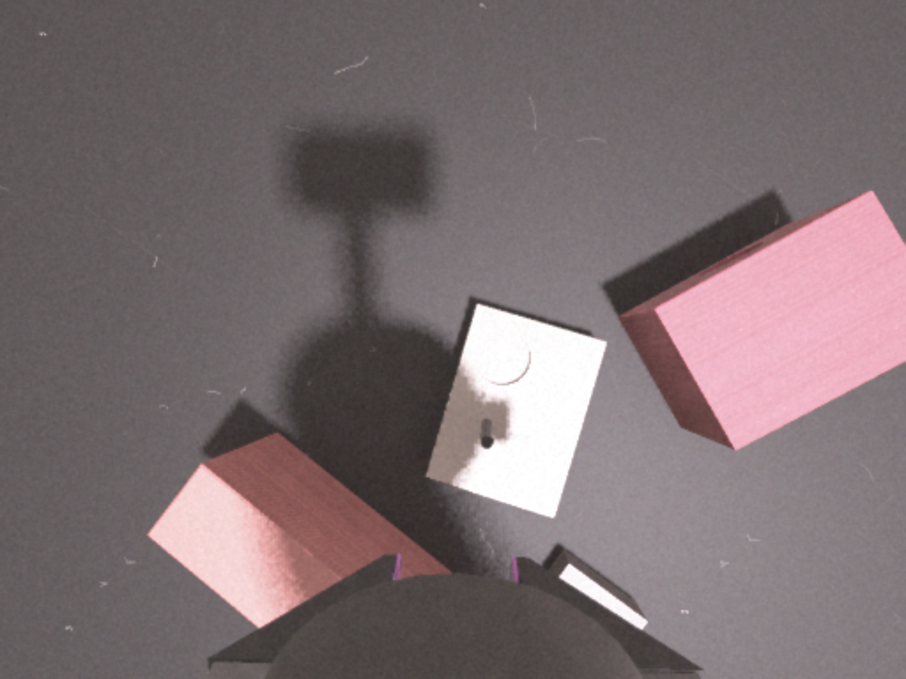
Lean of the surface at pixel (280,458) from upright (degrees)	0
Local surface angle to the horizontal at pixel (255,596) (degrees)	0
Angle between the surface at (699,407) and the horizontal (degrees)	90
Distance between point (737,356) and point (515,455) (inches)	4.0
